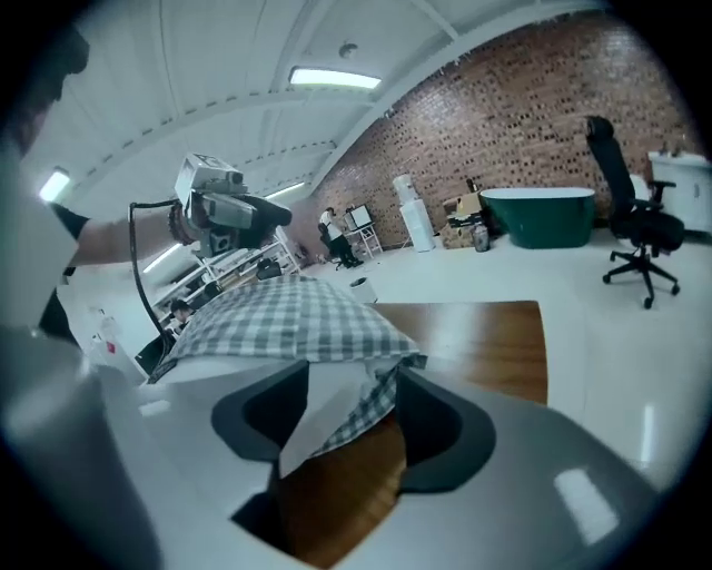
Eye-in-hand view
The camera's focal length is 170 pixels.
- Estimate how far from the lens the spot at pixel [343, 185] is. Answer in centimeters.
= 393.0
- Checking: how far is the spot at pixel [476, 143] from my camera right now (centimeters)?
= 156.9
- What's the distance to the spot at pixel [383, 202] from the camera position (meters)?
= 3.333
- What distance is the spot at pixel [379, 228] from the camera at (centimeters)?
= 382.4
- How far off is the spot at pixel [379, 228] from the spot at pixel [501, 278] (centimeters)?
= 291.9
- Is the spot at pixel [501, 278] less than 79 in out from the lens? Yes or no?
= Yes.
